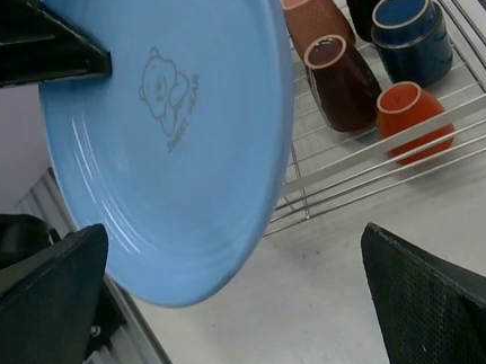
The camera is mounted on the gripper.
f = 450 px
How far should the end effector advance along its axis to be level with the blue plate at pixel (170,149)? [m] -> 0.062 meters
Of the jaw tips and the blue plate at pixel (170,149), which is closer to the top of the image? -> the blue plate at pixel (170,149)
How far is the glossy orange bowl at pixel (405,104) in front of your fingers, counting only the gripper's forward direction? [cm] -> 19.8 centimeters
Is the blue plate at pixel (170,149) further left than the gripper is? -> yes
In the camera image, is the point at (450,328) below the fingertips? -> yes
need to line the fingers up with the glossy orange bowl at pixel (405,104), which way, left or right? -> right
